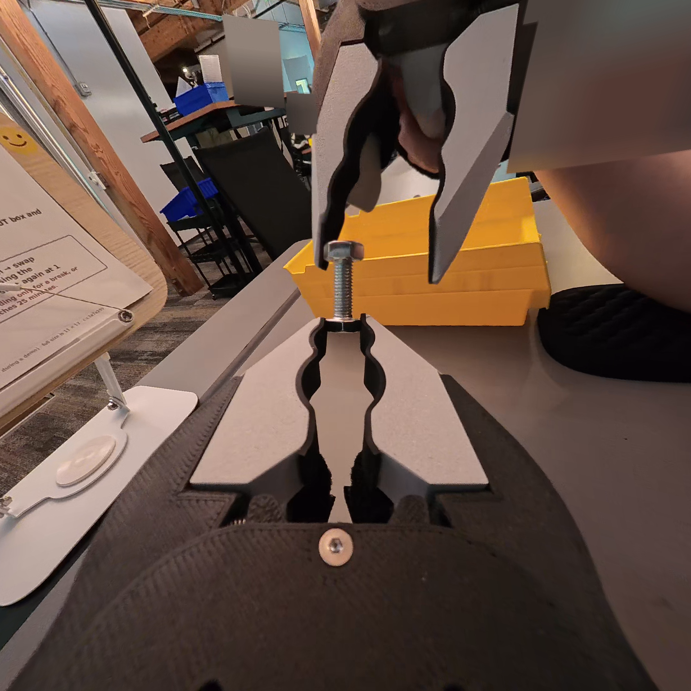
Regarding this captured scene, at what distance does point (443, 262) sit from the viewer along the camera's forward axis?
11.9 cm

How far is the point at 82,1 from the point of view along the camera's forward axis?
11.603ft

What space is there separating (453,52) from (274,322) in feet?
1.375

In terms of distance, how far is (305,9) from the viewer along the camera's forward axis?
464.3 cm

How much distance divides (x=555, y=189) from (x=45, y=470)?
607 mm

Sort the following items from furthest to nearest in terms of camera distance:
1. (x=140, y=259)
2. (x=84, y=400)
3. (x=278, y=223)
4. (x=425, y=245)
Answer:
(x=84, y=400)
(x=278, y=223)
(x=425, y=245)
(x=140, y=259)

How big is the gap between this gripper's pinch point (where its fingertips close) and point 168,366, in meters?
0.427

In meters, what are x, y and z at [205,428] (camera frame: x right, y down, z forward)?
(-0.037, 0.022, 0.077)

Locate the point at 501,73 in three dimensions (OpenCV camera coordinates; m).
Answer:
(0.057, -0.100, 0.107)

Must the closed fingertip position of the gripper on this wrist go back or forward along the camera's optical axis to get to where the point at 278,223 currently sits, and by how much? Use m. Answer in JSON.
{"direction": "forward", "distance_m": 0.813}

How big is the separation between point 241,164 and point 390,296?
839 millimetres

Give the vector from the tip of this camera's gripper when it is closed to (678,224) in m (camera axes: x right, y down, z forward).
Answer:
(0.245, -0.074, 0.059)

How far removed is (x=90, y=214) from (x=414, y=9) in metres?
0.335

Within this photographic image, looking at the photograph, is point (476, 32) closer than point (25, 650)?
Yes

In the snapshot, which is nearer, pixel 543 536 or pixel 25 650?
pixel 543 536

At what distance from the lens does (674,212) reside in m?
0.210

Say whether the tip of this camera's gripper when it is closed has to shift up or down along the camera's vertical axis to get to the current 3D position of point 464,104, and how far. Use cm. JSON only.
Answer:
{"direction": "up", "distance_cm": 7.8}

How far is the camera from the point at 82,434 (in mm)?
379

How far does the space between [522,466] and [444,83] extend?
0.471ft

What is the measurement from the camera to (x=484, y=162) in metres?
0.110

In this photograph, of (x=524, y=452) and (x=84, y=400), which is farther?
(x=84, y=400)

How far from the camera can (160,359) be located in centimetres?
204.4

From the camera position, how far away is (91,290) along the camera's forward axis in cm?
27.3

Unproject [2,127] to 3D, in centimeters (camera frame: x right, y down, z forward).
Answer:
(-30.7, -19.5, 26.0)

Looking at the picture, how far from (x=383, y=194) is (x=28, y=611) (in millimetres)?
1204

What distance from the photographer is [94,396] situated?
6.252 feet

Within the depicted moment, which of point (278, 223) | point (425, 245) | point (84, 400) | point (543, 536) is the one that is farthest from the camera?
point (84, 400)
